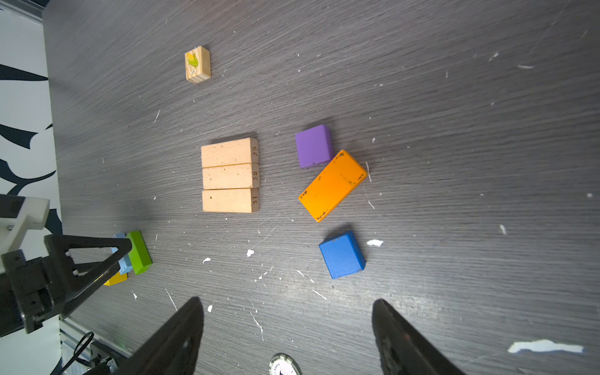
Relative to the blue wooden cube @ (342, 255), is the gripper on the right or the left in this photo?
left
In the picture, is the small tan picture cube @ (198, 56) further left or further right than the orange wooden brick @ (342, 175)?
left
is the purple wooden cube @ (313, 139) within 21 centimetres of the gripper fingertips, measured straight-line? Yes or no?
yes
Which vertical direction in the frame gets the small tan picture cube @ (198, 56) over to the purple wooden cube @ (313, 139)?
down
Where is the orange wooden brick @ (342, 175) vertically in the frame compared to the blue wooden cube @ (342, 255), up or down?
up
